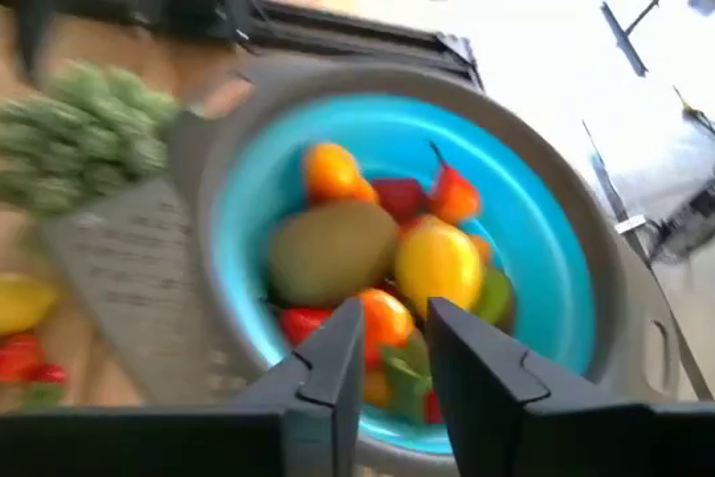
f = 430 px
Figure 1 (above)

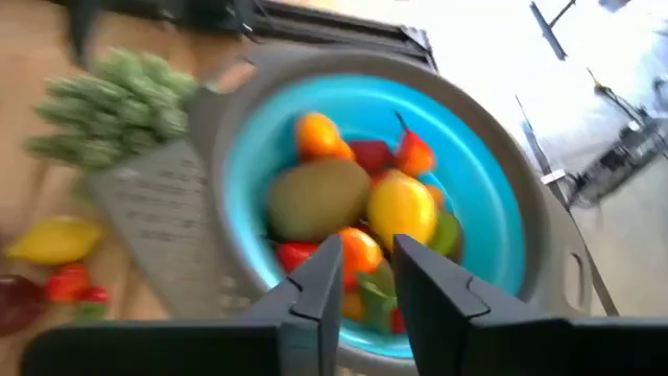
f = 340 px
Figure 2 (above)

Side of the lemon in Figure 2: left.
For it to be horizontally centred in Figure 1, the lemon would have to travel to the right.
